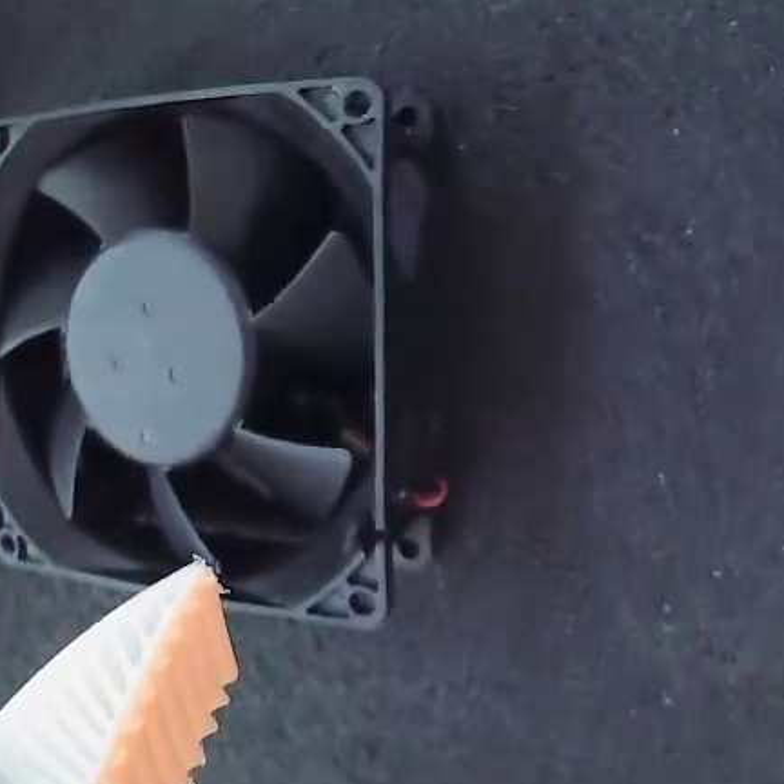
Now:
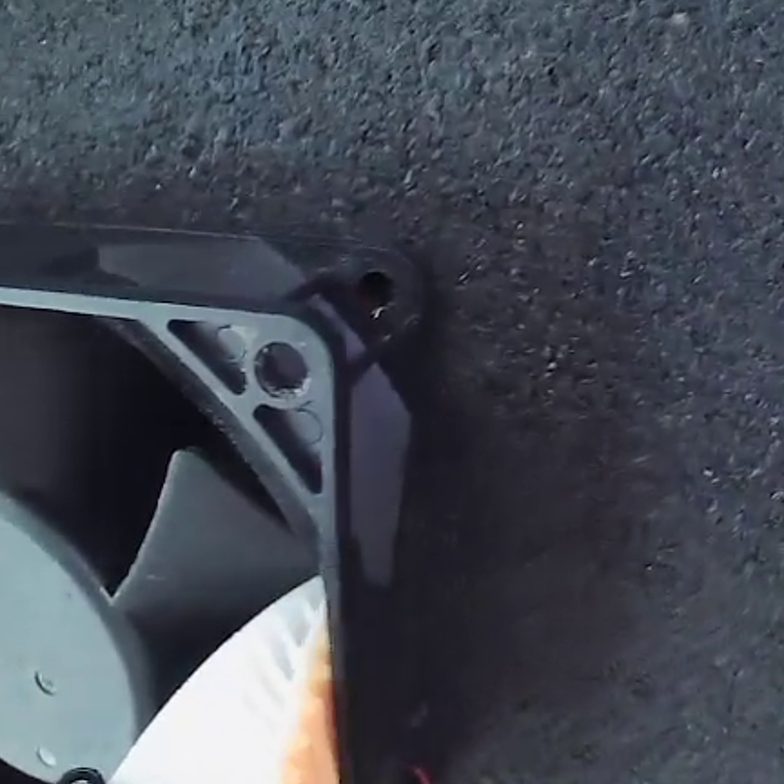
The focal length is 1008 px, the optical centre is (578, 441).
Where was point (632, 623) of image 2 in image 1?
[586, 356]
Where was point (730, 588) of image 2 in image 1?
[649, 326]
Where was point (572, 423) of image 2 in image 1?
[543, 216]
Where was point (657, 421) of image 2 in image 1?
[595, 211]
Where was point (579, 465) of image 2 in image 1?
[548, 243]
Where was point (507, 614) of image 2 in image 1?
[502, 354]
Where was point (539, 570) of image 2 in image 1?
[524, 319]
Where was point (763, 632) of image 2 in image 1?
[675, 360]
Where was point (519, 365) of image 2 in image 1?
[510, 181]
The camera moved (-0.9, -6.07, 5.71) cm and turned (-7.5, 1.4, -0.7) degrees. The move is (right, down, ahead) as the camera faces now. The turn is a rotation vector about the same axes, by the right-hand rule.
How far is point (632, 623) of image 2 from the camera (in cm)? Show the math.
In image 1: (586, 356)
Lens distortion: small
Corrected for the turn = (586, 356) rotated by (7.5, -1.4, 0.7) degrees = (563, 221)
Disparity in y = 221 - 623 = -402 px
Pixels from centre = 221 - 441 = -220 px
Depth = (focal length * move down - pixels from centre * move ahead) / disparity = (1008 * (-6.07) - (-220) * 5.71) / (-402) = (-6118.56 - (-1256.2)) / (-402) = -4862.36 / (-402) = 12.1 cm
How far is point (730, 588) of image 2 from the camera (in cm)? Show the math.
In image 1: (649, 326)
Lens distortion: small
Corrected for the turn = (649, 326) rotated by (7.5, -1.4, 0.7) degrees = (628, 191)
Disparity in y = 191 - 588 = -397 px
Pixels from centre = 191 - 441 = -250 px
Depth = (focal length * move down - pixels from centre * move ahead) / disparity = (1008 * (-6.07) - (-250) * 5.71) / (-397) = (-6118.56 - (-1427.5)) / (-397) = -4691.06 / (-397) = 11.8 cm
